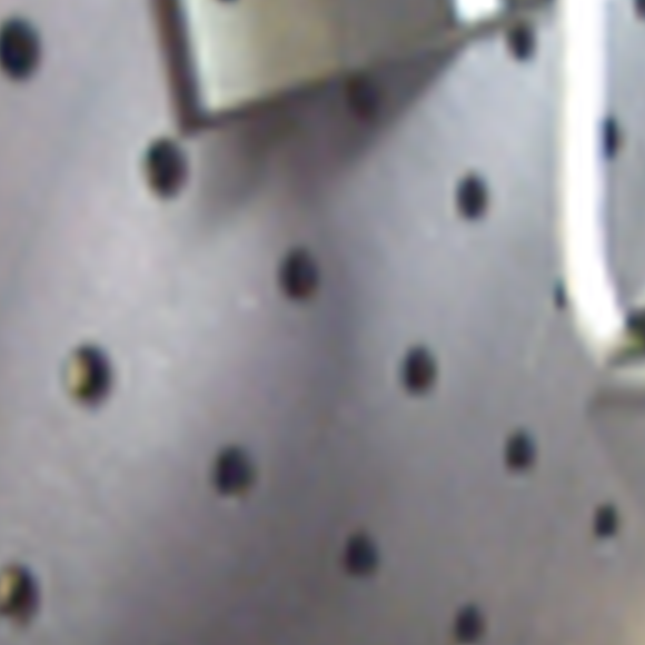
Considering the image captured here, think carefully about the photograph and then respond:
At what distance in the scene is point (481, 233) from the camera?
6.99 inches

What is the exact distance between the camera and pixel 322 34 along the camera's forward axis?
0.514 feet

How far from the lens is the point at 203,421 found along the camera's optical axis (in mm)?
152

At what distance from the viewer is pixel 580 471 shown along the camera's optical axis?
190 mm

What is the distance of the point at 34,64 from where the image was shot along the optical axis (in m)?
0.140

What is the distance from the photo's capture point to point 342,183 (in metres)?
0.163

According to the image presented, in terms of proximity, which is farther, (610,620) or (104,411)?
(610,620)

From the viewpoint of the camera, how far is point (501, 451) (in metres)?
0.180

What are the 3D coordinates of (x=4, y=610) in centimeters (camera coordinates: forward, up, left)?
(14.5, -3.1, 4.6)

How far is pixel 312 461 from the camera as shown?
0.528ft

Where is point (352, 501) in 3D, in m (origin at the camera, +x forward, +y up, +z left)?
(0.165, -0.021, -0.005)

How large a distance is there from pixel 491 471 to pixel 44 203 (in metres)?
0.084

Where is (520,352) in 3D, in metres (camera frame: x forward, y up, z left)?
(0.183, -0.004, -0.035)

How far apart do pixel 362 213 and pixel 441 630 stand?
5.5 centimetres

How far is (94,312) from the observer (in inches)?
5.63

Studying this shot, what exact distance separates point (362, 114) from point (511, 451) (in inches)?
2.15

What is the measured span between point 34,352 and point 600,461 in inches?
4.25

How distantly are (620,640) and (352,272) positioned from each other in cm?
8.2

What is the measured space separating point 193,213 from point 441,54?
5.0 centimetres

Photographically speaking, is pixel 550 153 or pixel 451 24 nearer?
pixel 451 24

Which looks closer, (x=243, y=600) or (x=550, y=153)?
(x=243, y=600)

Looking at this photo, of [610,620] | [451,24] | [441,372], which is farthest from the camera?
[610,620]

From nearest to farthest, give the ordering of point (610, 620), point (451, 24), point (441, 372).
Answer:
point (451, 24), point (441, 372), point (610, 620)
